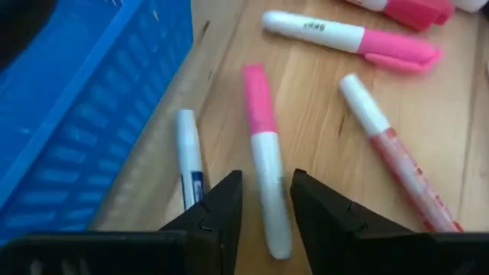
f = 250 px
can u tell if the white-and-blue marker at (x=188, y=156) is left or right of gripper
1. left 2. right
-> 1.
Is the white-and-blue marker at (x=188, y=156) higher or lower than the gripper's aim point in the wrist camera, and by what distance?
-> up by 1.3 cm
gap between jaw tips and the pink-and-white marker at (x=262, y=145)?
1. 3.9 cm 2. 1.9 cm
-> 2.
